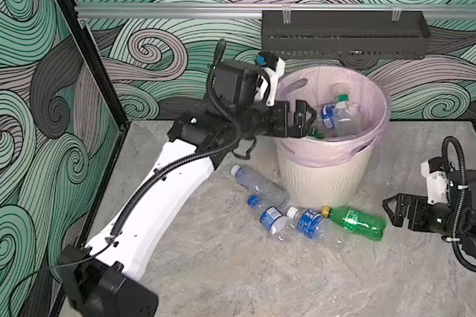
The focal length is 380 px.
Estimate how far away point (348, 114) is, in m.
0.952
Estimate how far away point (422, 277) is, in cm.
90.6
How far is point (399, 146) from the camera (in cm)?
116.9
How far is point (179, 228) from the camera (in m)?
0.993
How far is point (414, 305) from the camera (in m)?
0.865
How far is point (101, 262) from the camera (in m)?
0.435
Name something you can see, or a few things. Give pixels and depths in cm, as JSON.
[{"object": "clear bottle white cap", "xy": [257, 184], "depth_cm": 102.5}]
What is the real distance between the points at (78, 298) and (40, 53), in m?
0.659
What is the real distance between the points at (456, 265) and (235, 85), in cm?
71.6
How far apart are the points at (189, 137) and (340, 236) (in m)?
0.513
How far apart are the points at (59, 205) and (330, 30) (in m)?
0.802
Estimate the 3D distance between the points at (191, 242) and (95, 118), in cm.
48.1
